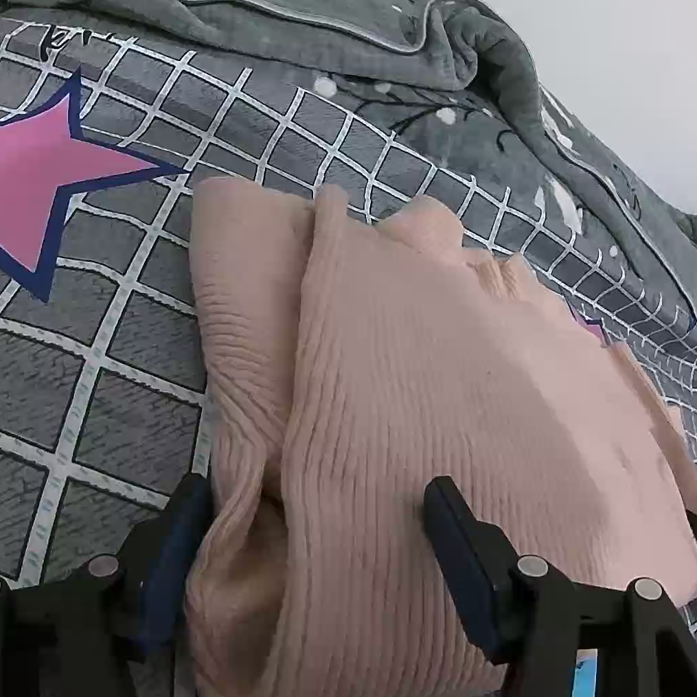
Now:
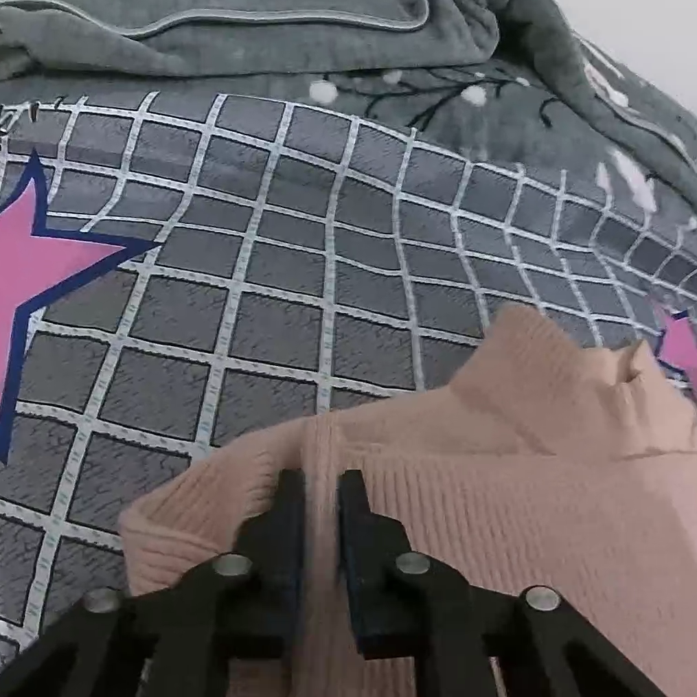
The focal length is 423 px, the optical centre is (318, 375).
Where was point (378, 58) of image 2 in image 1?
[376, 70]
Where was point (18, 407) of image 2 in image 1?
[59, 261]
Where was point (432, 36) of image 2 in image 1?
[422, 61]
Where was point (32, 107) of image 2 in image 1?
[85, 32]
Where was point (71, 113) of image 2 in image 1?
[120, 47]
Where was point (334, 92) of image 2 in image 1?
[333, 89]
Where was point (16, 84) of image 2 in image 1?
[56, 13]
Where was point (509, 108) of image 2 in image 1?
[472, 130]
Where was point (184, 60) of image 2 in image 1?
[219, 33]
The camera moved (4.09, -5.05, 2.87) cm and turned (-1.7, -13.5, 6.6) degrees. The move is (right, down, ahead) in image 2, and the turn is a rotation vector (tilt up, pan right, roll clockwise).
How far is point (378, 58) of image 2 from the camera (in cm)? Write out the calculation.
Match in image 1: (376, 70)
Lens distortion: too large to triangulate
Depth ≈ 23.6 cm
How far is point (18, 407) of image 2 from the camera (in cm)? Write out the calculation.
Match in image 1: (59, 261)
Lens distortion: too large to triangulate
Depth ≈ 12.8 cm
